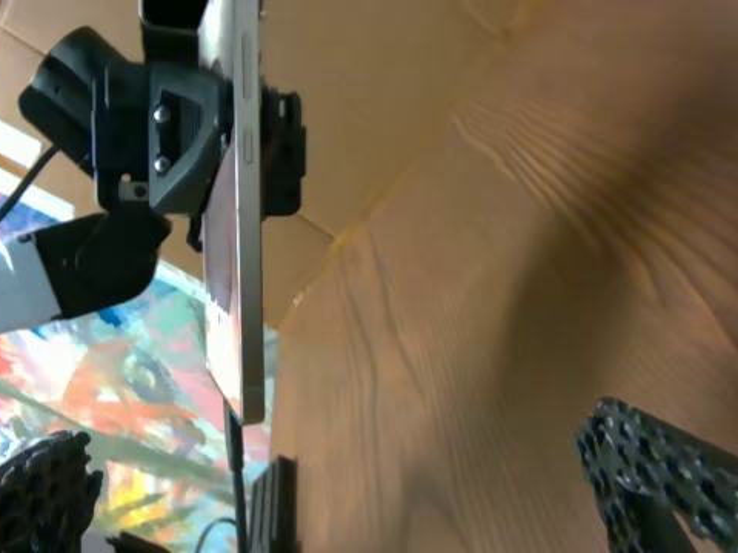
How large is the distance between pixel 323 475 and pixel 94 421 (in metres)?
0.770

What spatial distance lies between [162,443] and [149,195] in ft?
3.390

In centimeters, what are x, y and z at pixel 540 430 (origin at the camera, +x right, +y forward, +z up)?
(10.7, 32.7, -9.8)

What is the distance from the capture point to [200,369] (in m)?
0.986

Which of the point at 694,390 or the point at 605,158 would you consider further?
the point at 605,158

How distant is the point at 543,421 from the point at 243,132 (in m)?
0.271

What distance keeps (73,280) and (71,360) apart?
32.22 inches

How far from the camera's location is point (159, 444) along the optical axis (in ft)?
3.534

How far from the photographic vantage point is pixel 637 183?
370 millimetres

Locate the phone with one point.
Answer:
(231,231)

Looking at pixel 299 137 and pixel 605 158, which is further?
pixel 605 158

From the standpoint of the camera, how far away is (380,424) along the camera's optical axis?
1.563 ft

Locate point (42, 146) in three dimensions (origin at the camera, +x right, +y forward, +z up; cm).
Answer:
(-52.5, 74.6, 20.9)

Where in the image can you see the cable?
[236, 476]

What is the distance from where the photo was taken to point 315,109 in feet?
2.479

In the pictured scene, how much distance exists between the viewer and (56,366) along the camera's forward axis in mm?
954

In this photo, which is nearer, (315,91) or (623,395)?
(623,395)

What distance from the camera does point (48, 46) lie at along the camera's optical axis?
0.679m

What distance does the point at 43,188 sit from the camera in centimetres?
77.4
